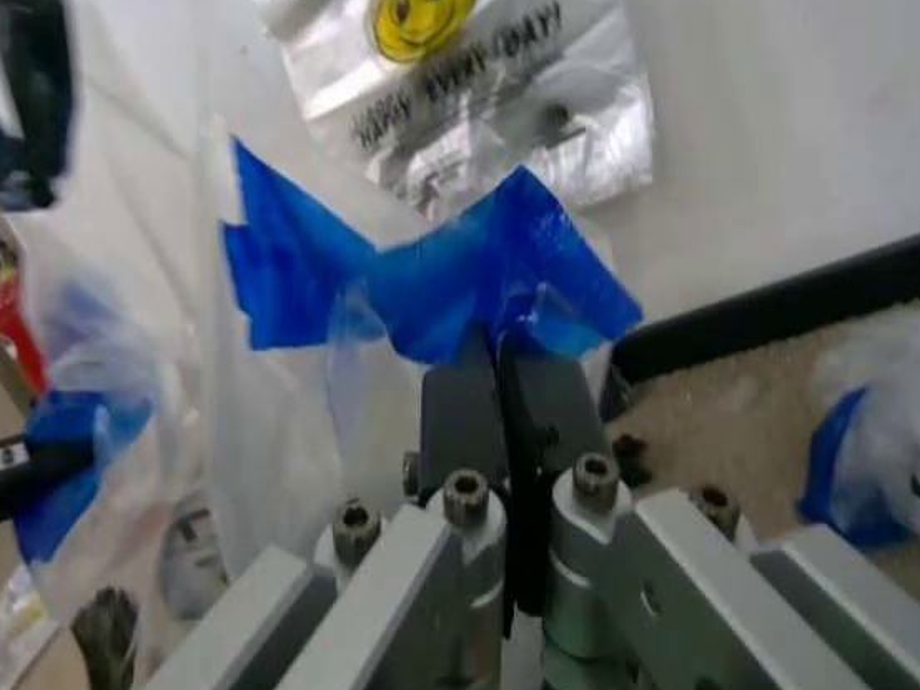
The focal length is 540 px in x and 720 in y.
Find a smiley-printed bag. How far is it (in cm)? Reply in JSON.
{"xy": [448, 62], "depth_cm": 48.2}
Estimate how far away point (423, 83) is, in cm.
49.8
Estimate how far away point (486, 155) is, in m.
0.502
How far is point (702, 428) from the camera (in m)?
0.533
